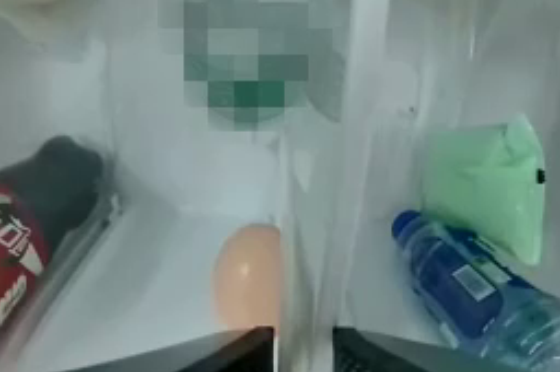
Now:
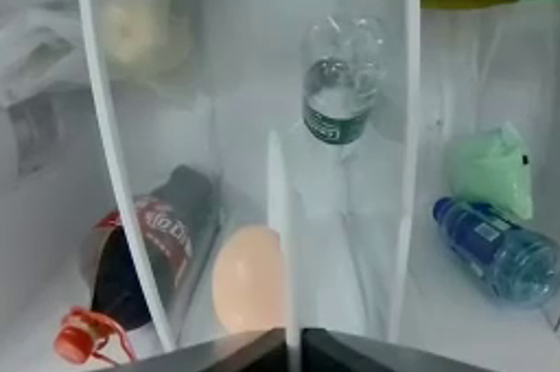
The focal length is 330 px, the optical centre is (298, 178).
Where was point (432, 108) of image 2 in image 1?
[405, 86]
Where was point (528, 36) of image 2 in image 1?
[540, 9]
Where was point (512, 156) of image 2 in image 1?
[522, 168]
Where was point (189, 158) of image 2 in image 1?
[74, 127]
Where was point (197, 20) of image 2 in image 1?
out of view
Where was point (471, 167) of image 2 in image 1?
[455, 176]
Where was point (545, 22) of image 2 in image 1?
out of view
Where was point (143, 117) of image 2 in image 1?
[22, 69]
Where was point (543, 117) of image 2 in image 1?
[545, 117]
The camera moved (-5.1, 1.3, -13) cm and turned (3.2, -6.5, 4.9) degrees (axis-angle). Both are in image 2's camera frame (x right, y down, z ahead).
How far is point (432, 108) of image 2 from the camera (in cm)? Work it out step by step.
Same point in image 1: (405, 86)
Lens distortion: too large to triangulate
Depth ≈ 46.7 cm
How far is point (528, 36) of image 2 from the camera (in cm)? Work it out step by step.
Same point in image 1: (540, 9)
Lens distortion: too large to triangulate
Depth ≈ 40.7 cm
